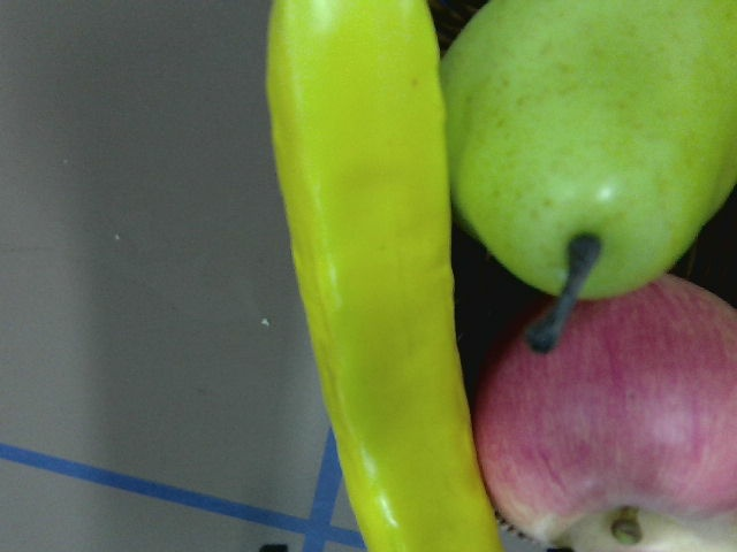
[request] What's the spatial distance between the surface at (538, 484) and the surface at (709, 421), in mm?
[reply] 39 millimetres
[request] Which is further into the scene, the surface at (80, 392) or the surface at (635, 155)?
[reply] the surface at (80, 392)
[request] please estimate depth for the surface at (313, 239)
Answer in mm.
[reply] 107 millimetres
